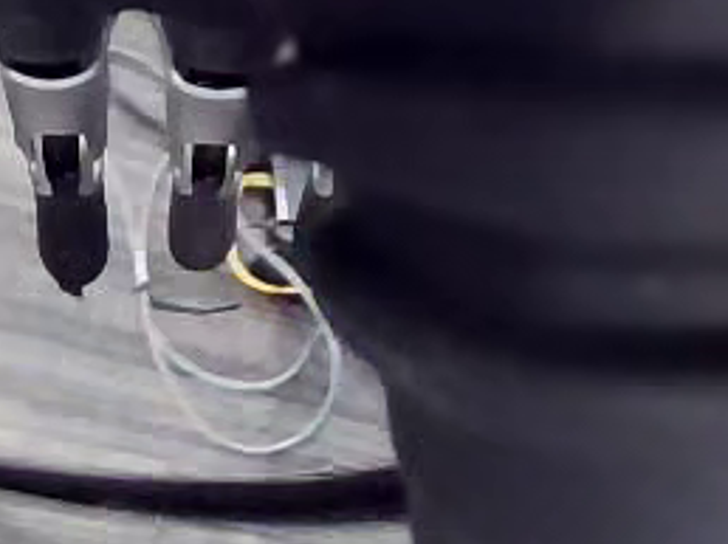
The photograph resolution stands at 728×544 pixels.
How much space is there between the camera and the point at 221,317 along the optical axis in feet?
2.359

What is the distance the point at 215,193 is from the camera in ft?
0.556

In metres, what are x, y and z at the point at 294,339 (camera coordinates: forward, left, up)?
(0.755, 0.061, -0.060)

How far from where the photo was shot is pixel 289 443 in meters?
0.724

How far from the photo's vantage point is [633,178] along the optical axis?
0.155 ft

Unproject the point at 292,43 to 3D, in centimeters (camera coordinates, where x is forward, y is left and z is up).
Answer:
(5.4, 0.5, 1.4)

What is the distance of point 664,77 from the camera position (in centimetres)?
4.5

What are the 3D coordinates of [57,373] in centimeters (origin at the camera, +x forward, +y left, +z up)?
(62.1, 23.4, -7.6)

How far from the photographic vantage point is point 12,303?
616 mm

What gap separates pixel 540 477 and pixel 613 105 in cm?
2.3

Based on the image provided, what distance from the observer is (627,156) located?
47 mm

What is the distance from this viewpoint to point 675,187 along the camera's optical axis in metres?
0.047

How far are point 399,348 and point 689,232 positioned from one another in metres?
0.017

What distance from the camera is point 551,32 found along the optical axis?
4.6 centimetres
